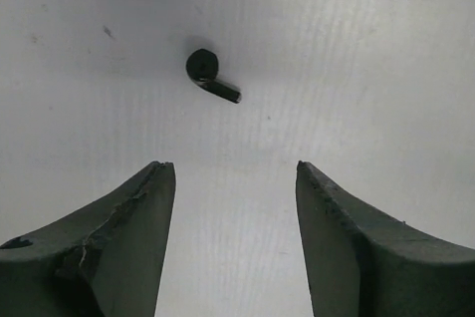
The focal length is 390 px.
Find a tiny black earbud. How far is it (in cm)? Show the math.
Pixel: (202, 65)
Edges: (194, 53), (223, 98)
Apparent span = sqrt((223 - 194)**2 + (98 - 53)**2) = 54 px
True span ~ 2.6 cm
Depth = focal length * true span / apparent span = 390 * 2.6 / 54 = 18.8 cm
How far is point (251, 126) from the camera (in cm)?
20.4
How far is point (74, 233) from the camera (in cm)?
7.9
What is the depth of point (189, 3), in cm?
17.8
